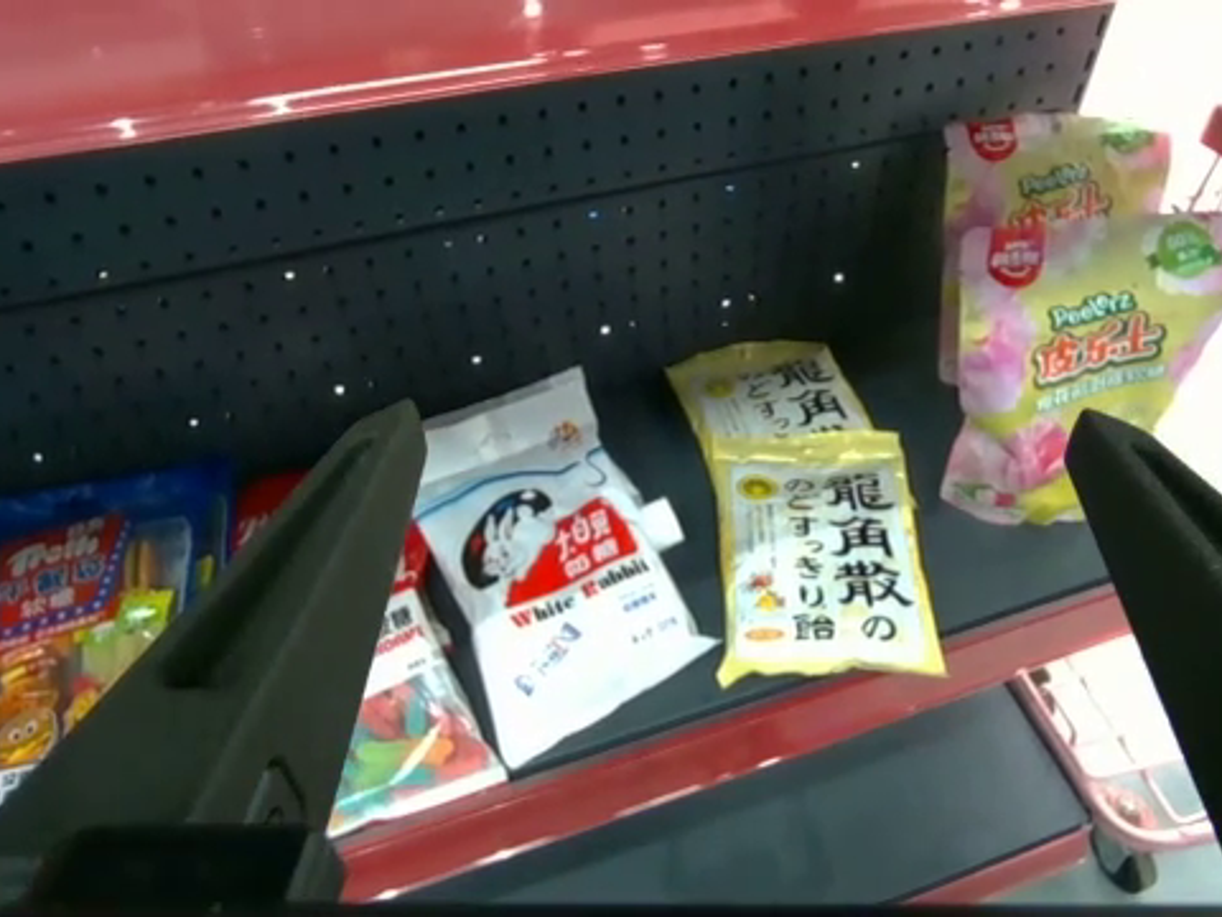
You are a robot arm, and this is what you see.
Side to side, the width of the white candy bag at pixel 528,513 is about 124 millimeters.
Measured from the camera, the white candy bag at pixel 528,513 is 518 millimeters away.
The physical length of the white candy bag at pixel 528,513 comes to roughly 213 millimeters.
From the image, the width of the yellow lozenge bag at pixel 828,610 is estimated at 123 millimeters.
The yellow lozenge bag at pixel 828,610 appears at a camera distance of 499 millimeters.
